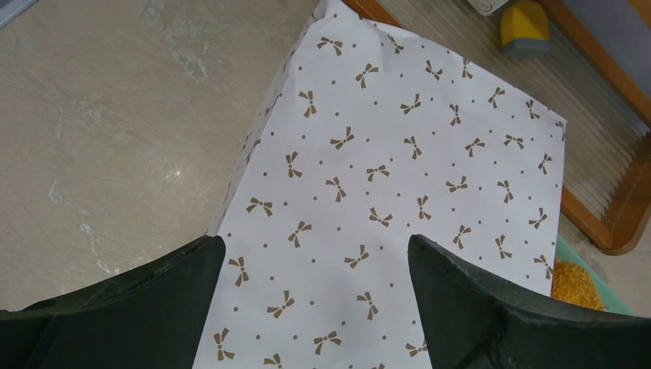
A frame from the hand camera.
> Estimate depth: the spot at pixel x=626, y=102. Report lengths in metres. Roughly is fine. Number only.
0.40
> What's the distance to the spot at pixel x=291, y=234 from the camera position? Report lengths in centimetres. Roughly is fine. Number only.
22
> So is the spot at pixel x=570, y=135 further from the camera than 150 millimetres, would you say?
yes
